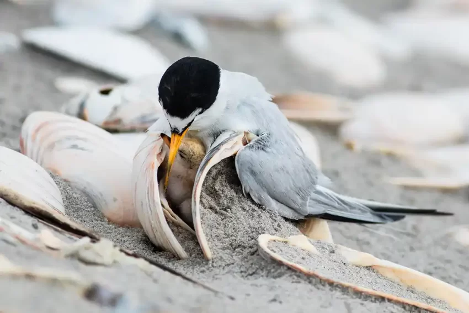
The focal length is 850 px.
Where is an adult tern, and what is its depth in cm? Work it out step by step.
Pixel: (264, 147)
Endpoints: (162, 77), (451, 213)
Apparent size = sqrt((451 - 162)^2 + (213 - 77)^2) = 319 px
True size: about 17.6 cm
Depth = focal length * true size / apparent size = 850 * 17.6 / 319 = 46.9 cm
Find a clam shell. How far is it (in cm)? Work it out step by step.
Pixel: (154, 196)
Endpoints: (144, 139), (166, 250)
Apparent size = sqrt((166 - 144)^2 + (250 - 139)^2) = 113 px
True size: about 5.8 cm
Depth = focal length * true size / apparent size = 850 * 5.8 / 113 = 43.6 cm
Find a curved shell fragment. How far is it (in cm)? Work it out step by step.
Pixel: (198, 182)
Endpoints: (205, 257), (230, 134)
Apparent size = sqrt((230 - 205)^2 + (257 - 134)^2) = 126 px
True size: about 6.4 cm
Depth = focal length * true size / apparent size = 850 * 6.4 / 126 = 43.2 cm
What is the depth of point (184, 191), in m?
0.46
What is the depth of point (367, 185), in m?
0.67
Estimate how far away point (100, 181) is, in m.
0.48
